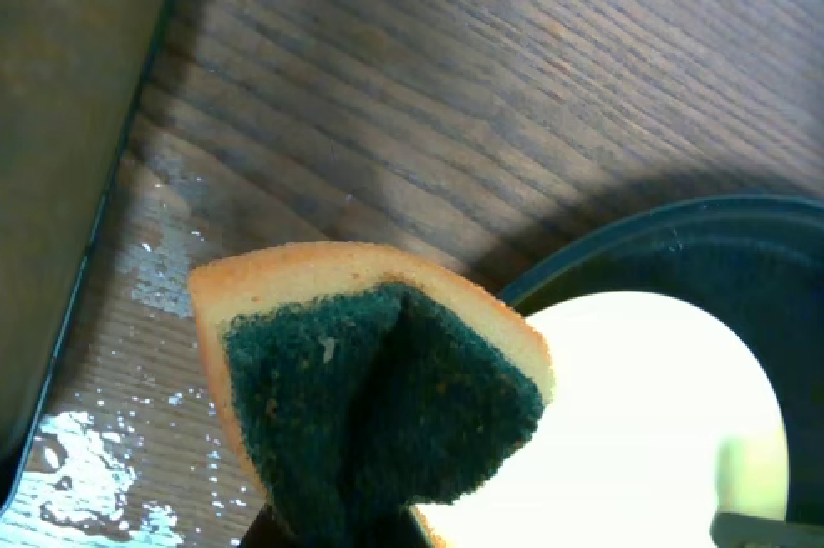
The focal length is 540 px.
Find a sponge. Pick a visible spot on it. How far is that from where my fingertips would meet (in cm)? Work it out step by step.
Where the fingertips would meet: at (327, 493), depth ≈ 9.5 cm
Sponge: at (380, 370), depth ≈ 7.7 cm
Forward = object depth − fingertip depth = 7.7 − 9.5 = -1.8 cm
Right of the fingertips ≈ 0.8 cm
Down from the fingertips ≈ -2.4 cm
Distance = √(forward² + right² + down²) = √((-1.8)² + 0.8² + (-2.4)²) = 3.1 cm
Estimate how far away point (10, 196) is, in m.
0.17
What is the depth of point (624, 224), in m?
0.20
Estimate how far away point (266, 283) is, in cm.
7.5
